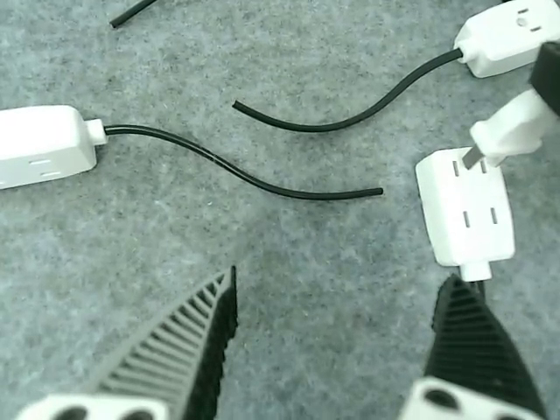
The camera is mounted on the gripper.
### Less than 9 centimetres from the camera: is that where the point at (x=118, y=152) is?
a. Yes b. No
b. No

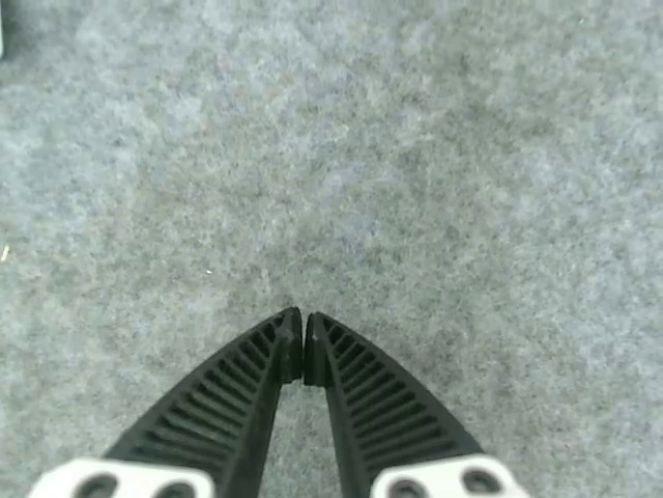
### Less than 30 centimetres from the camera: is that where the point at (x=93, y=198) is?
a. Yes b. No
a. Yes

